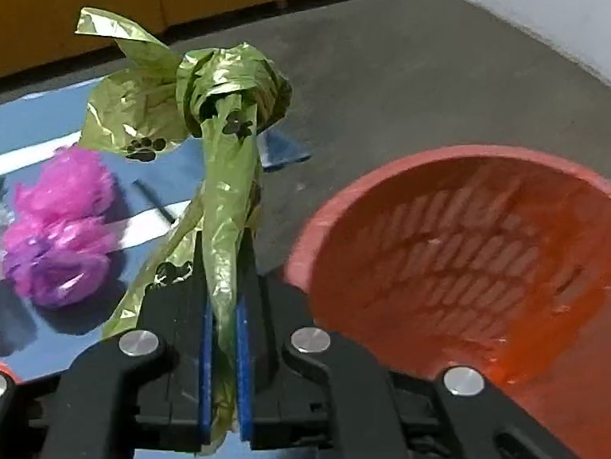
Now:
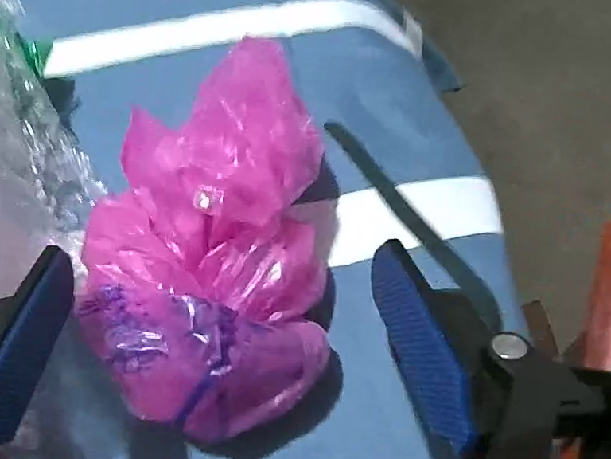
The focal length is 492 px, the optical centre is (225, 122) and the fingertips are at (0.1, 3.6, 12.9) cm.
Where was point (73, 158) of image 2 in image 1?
[5, 214]
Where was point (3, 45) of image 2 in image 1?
out of view
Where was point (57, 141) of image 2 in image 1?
out of view
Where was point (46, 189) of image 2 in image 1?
out of view
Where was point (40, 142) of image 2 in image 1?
out of view
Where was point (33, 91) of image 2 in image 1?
out of view
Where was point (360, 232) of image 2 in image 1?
[142, 230]
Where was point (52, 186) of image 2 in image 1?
out of view
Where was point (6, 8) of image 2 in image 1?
out of view
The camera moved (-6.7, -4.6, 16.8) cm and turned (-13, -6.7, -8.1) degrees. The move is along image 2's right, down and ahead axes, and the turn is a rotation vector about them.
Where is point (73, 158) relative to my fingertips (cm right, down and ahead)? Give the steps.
Same point in image 1: (5, 214)
Lens distortion: too large to triangulate
Estimated depth ~ 19.0 cm
Right of the camera ~ -6.1 cm
Down from the camera ~ 1.4 cm
From the fingertips = (right, down, depth) - fingertips = (-6.1, 1.4, 19.0) - (0.1, 3.6, 12.9) = (-6.2, -2.2, 6.1) cm
Between the fingers? no
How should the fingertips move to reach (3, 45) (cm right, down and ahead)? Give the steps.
Same point in image 1: out of view, so can't triangulate
Estimated depth ~ 18.4 cm
Right of the camera ~ -9.0 cm
Down from the camera ~ -3.2 cm
From the fingertips = (right, down, depth) - fingertips = (-9.0, -3.2, 18.4) - (0.1, 3.6, 12.9) = (-9.1, -6.8, 5.5) cm
Between the fingers? no
